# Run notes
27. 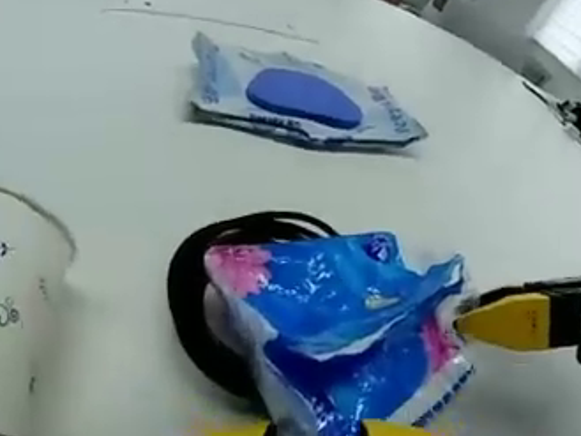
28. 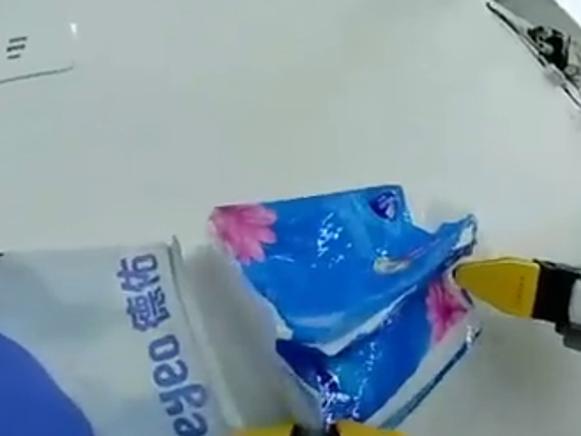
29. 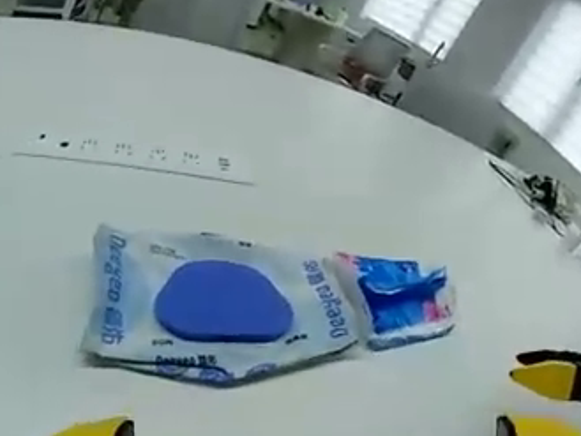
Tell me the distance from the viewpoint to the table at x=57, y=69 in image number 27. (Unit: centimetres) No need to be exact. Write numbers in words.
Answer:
twenty-six centimetres
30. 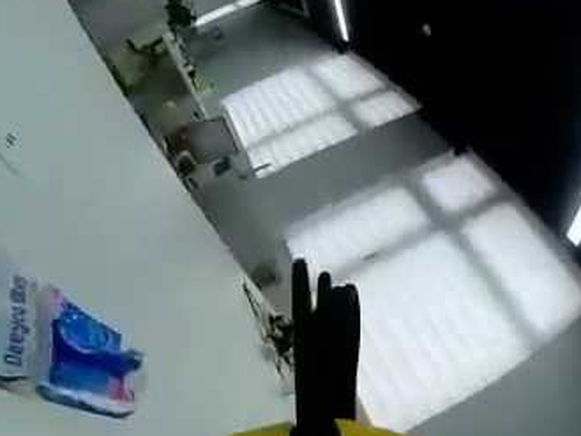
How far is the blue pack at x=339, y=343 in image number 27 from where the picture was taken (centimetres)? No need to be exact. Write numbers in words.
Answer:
thirteen centimetres
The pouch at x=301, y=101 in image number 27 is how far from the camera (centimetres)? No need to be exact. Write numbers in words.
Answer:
thirty-one centimetres
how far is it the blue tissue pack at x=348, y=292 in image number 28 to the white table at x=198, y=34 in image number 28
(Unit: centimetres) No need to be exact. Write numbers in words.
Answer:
twenty centimetres
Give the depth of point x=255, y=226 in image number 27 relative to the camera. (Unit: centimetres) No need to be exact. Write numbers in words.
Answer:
twenty centimetres
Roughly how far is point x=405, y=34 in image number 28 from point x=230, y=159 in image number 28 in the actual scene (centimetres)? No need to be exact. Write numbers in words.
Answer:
thirty centimetres
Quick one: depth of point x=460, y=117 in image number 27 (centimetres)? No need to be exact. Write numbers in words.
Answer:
forty-eight centimetres
